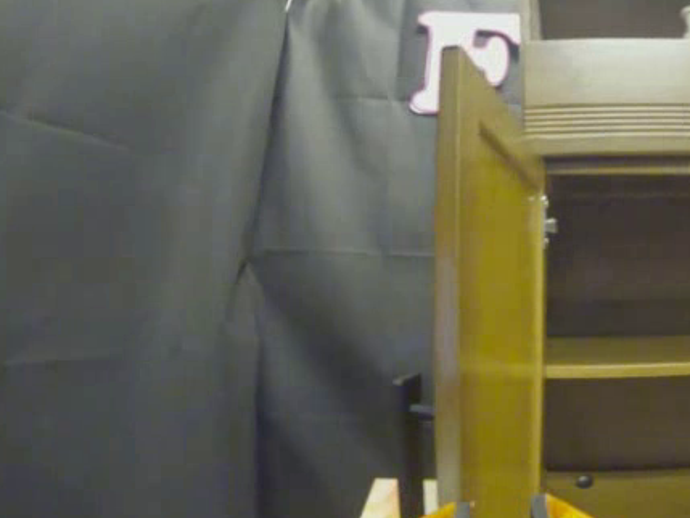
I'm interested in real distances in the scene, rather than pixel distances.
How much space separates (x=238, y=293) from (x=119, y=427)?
0.429 m

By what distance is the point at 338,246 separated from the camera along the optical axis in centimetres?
121.0

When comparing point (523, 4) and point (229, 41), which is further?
point (229, 41)

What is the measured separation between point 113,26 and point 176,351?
72.6 centimetres

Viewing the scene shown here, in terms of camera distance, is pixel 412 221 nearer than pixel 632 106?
No

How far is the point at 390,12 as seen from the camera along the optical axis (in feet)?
4.453

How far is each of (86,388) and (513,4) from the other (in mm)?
1532

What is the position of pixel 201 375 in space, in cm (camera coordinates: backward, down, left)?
(-97.7, 25.6, 29.4)

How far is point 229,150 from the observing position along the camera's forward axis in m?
1.147

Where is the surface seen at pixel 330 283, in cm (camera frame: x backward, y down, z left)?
(-119.5, 6.5, 3.5)

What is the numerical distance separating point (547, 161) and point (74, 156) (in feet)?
2.531

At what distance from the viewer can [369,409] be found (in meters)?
1.147

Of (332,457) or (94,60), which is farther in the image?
(332,457)

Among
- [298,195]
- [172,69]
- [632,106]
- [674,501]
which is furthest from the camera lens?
[298,195]

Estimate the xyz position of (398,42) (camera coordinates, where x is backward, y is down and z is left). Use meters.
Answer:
(-1.327, -0.686, -0.117)

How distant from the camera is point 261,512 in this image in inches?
41.37

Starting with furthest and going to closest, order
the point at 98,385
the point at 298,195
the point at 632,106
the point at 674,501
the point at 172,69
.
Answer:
the point at 298,195 > the point at 172,69 > the point at 98,385 > the point at 674,501 > the point at 632,106

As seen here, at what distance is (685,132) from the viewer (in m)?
0.444

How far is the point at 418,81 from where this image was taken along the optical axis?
129.1 cm

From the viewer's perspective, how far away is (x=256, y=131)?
4.042ft

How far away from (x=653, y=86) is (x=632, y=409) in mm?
640

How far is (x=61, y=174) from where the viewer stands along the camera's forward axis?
78.8 centimetres

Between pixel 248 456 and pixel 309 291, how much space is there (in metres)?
0.443
